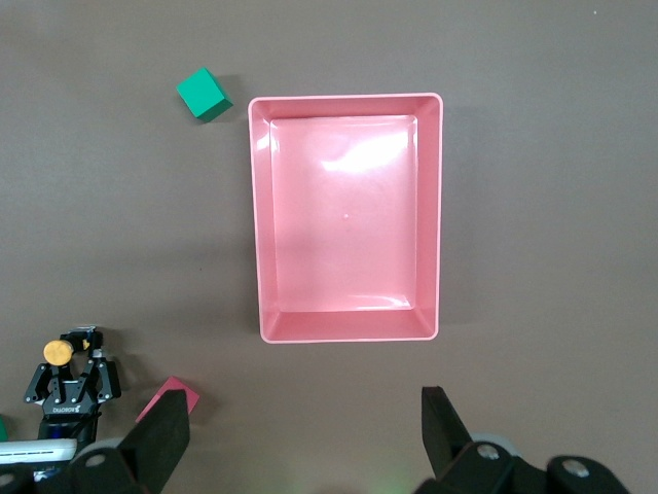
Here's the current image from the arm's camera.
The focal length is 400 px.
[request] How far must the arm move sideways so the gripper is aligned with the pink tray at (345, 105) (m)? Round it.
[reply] 0.03 m right.
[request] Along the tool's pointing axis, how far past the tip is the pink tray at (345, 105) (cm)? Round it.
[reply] Roughly 39 cm.
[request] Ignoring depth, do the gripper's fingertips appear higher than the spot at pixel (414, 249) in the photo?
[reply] No.
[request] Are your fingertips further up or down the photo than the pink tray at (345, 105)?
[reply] Down.
